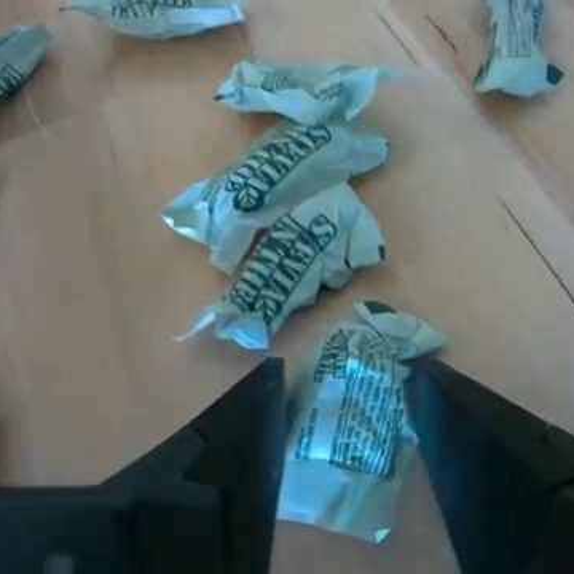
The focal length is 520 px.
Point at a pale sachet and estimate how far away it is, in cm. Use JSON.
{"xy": [321, 241], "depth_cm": 11.8}
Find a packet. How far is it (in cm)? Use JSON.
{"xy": [303, 158], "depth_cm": 12.7}
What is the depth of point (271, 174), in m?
0.125
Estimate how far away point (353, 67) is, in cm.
12.3
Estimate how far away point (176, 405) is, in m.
0.115
